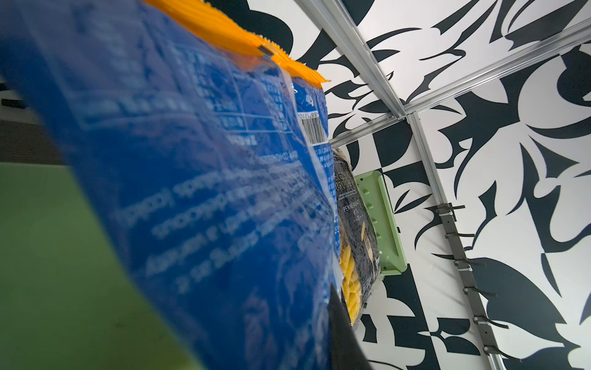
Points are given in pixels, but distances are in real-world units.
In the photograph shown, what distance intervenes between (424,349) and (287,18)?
0.952 metres

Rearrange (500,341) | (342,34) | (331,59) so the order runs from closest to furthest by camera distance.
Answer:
(342,34), (331,59), (500,341)

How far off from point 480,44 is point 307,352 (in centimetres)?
66.3

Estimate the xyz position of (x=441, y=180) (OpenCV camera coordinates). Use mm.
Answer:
(445, 11, 666)

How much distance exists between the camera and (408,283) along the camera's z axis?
719 mm

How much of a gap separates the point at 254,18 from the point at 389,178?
0.641m

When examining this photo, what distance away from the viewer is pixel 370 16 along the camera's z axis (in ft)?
1.069

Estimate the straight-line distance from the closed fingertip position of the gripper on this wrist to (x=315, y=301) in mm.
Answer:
20

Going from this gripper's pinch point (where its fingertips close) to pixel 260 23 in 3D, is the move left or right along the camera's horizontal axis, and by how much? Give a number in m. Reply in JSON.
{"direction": "left", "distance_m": 0.060}

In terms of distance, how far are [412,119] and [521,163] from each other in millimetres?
303

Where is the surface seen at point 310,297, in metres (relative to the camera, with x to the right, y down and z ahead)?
(0.003, 0.041, 0.076)

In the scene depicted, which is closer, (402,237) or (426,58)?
(426,58)

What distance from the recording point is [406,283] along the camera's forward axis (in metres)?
0.724

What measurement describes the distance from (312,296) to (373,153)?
0.767 metres

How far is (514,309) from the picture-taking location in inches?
22.48

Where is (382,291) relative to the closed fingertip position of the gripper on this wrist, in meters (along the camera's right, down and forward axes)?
(0.296, 0.345, 0.673)

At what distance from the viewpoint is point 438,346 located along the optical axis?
2.200 ft

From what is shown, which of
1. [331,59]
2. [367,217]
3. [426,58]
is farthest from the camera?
[426,58]

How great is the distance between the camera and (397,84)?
0.556 metres

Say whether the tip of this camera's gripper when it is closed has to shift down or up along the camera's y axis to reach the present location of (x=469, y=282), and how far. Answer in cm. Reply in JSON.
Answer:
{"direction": "down", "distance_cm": 23.8}

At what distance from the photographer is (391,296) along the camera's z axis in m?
0.750

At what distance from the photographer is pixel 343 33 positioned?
30.3 cm

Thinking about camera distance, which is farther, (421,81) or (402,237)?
(402,237)

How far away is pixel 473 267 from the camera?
0.620 m

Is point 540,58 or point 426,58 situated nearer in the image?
point 426,58

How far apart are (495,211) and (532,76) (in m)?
0.356

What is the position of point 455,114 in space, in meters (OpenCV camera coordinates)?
(0.477, -0.182, 0.647)
